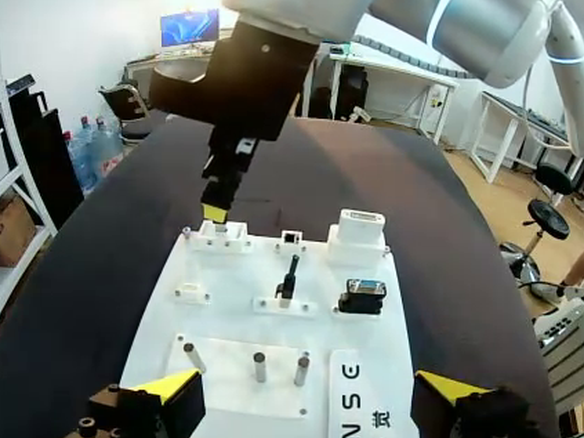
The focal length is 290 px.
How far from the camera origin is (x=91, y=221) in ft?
1.213

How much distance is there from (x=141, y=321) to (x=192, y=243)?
11.4 cm

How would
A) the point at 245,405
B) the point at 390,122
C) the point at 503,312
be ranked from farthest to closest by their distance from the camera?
the point at 390,122 → the point at 503,312 → the point at 245,405

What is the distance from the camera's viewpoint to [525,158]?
2.531m

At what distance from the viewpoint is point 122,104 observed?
98.2 cm

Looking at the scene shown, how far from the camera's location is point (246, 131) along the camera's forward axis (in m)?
0.198

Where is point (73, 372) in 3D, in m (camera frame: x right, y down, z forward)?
(-0.213, 0.132, 0.190)

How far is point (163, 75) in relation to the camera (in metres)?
0.177

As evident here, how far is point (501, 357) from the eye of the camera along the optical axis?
22.3 centimetres

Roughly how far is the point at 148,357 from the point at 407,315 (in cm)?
25.4

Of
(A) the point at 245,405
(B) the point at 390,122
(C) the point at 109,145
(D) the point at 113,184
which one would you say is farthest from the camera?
(B) the point at 390,122

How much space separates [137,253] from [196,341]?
0.514ft

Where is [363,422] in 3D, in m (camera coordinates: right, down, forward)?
(0.055, 0.154, 0.178)

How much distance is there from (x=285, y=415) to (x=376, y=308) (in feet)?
0.419

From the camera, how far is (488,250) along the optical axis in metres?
0.365

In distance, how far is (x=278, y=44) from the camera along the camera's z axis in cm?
16.2

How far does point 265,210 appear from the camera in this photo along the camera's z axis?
0.393m

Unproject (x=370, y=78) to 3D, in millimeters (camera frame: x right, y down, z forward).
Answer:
(721, -1385, 2504)

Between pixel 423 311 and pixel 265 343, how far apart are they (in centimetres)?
16.6

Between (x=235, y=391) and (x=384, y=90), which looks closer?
(x=235, y=391)

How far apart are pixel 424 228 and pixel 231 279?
274 mm

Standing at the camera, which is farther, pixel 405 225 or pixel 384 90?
pixel 384 90

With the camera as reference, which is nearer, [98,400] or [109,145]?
[98,400]
